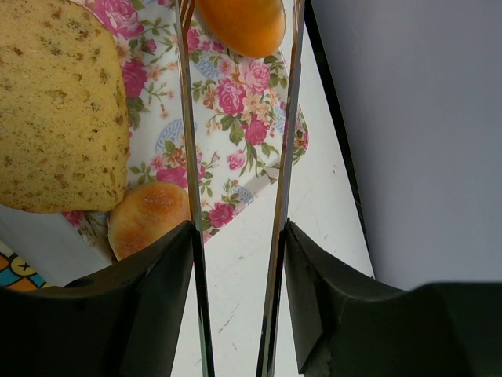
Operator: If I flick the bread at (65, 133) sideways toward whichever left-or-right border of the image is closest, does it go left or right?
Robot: left
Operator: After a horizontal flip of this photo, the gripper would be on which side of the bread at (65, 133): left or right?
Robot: left
